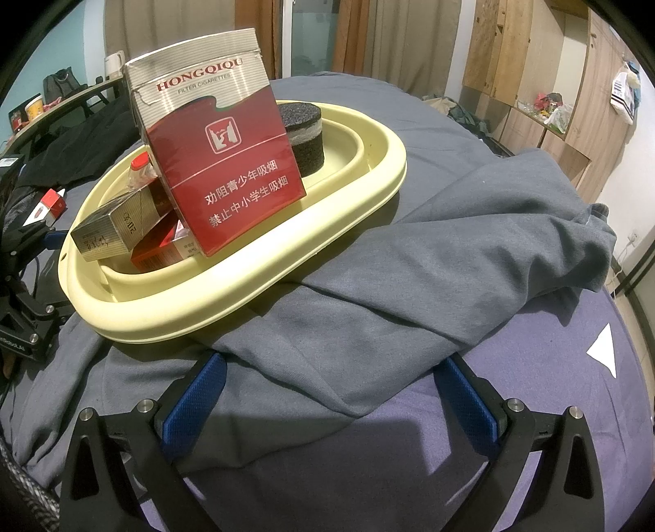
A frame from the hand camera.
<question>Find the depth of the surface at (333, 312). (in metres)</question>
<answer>The surface at (333, 312) sits about 0.115 metres away.</answer>
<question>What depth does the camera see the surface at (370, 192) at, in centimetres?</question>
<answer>Roughly 12.2 centimetres from the viewpoint.</answer>
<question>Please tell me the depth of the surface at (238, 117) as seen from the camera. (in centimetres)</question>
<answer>It's roughly 9.4 centimetres from the lens.</answer>
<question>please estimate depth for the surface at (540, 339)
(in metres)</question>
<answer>Somewhere near 0.131 metres.</answer>
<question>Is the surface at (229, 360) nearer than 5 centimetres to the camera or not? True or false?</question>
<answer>false</answer>
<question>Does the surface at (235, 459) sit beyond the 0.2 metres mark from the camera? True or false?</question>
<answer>false</answer>
